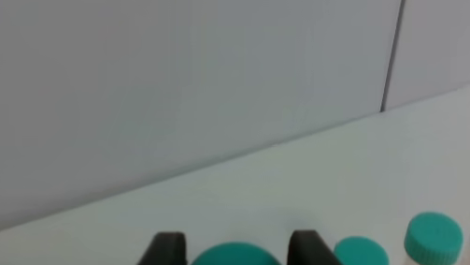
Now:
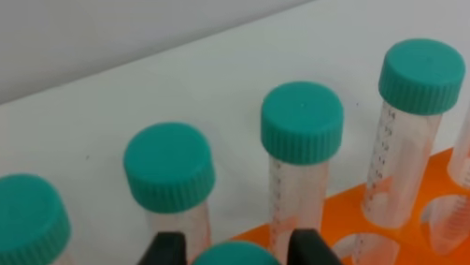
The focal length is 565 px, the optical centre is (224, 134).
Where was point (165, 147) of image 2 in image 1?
out of view
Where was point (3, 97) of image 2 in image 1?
[24, 220]
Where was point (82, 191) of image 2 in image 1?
out of view
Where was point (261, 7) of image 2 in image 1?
[249, 146]
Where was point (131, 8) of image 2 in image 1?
[140, 149]
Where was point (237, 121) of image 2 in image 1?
hidden
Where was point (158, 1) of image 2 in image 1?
[163, 143]
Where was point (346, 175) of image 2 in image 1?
out of view
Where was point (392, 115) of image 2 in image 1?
out of view
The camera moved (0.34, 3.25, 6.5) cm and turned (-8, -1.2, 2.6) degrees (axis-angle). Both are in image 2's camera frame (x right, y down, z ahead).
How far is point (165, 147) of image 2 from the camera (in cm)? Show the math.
Same point in image 1: out of view, so can't triangulate
Depth by eye ≈ 14.2 cm
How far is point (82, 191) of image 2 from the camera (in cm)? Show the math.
Same point in image 1: out of view, so can't triangulate
Depth by eye ≈ 28.8 cm
